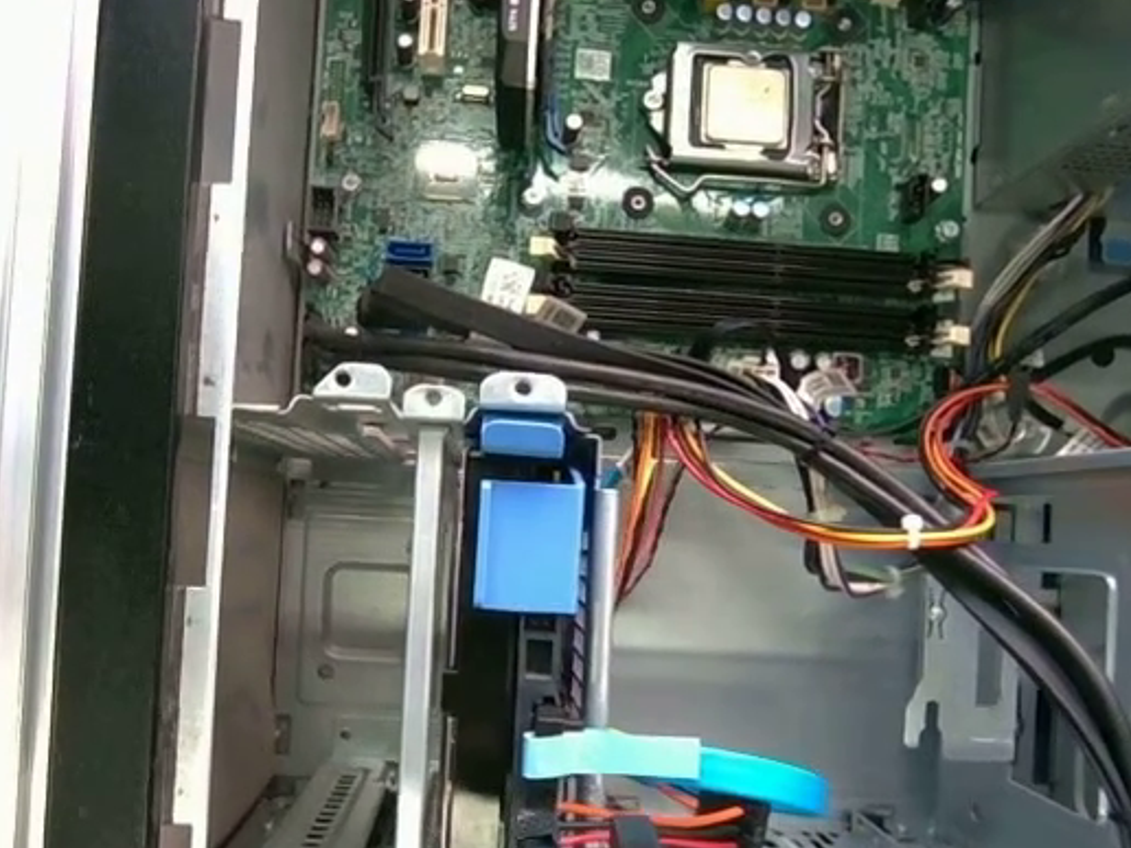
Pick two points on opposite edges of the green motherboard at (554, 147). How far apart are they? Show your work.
Real size ≈ 24.8 cm
Edge pixels: (314, 147), (967, 147)
Size in the image = 967 - 314 = 653 px
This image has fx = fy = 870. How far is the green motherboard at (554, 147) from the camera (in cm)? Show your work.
Depth = focal length * real size / size in the image = 870 * 24.8 / 653 = 33.0 cm
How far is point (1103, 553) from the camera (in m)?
0.245
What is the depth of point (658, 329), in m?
0.313
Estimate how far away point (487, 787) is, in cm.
17.9
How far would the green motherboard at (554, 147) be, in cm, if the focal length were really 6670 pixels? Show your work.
Depth = focal length * real size / size in the image = 6670 * 24.8 / 653 = 253.3 cm
